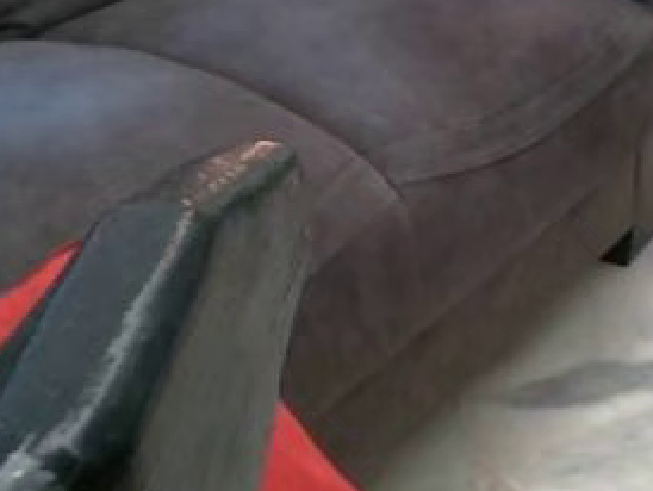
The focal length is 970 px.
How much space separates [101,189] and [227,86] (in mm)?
200

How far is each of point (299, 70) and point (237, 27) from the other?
0.361 ft

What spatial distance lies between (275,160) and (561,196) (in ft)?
3.02

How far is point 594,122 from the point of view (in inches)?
38.86

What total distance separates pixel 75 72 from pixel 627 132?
1.987ft

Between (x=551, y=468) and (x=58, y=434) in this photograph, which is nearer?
(x=58, y=434)

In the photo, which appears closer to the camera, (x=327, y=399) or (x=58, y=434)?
(x=58, y=434)

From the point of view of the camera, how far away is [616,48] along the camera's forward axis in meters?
1.00

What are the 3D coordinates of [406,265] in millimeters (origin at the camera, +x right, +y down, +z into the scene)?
(68, 16, 800)

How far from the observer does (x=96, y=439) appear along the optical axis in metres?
0.06

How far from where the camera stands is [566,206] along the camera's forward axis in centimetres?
99.4

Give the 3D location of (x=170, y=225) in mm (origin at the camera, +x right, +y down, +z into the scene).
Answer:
(-12, -2, 75)

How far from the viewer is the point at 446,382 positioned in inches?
37.55

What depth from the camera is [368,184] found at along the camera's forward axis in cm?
77.7

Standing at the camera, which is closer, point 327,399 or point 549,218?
point 327,399

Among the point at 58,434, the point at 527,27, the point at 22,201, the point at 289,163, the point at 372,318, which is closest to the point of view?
the point at 58,434

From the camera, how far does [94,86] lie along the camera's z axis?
32.15 inches

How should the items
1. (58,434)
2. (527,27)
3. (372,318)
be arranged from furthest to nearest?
(527,27), (372,318), (58,434)

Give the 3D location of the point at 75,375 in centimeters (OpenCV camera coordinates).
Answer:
(-1.5, 0.8, 6.3)

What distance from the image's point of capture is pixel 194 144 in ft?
2.42

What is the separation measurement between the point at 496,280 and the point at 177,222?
34.56 inches

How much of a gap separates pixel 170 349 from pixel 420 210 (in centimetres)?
74.3

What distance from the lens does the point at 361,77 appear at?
0.85m
